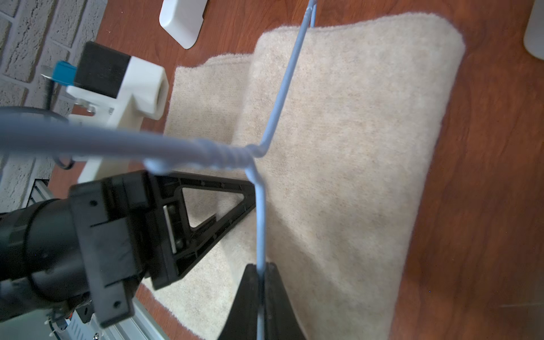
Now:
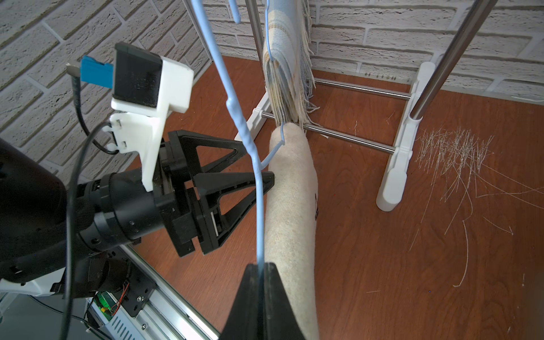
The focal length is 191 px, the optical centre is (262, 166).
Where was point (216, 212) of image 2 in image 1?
moved
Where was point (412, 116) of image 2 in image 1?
out of view
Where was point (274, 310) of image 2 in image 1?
on the gripper
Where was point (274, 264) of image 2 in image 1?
on the gripper
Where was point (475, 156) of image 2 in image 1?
out of view
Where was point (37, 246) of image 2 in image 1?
moved
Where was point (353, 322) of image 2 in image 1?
out of view
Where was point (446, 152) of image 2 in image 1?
out of view
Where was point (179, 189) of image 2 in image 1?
moved
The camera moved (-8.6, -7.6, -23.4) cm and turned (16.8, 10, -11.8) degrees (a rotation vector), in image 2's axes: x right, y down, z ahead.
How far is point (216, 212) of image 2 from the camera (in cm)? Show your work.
In image 1: it moved, so can't triangulate
Depth ≈ 17.3 cm
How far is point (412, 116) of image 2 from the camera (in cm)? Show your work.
In image 1: out of view, so can't triangulate
Depth ≈ 41.3 cm
